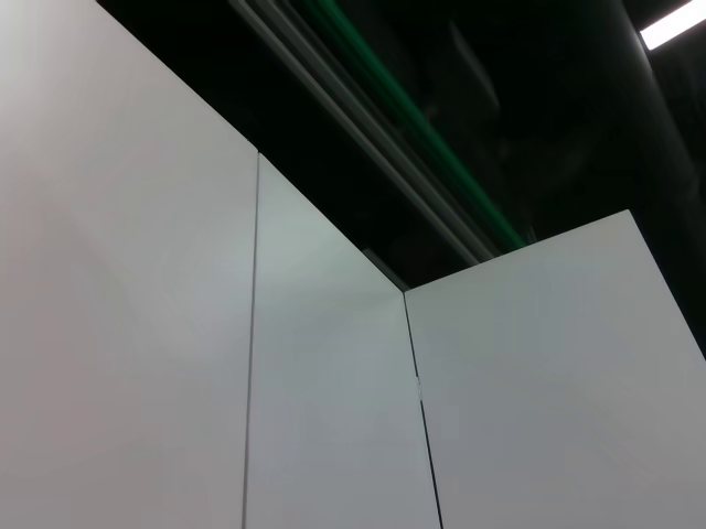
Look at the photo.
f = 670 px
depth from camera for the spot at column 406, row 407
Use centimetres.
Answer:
107.3 cm
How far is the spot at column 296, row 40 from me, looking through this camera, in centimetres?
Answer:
262.6 cm
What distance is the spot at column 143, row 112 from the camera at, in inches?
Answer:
31.7 in
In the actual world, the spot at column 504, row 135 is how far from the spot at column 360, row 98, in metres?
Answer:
0.846 m
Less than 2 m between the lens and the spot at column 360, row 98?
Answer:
No
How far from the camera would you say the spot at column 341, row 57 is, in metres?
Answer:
2.791 m
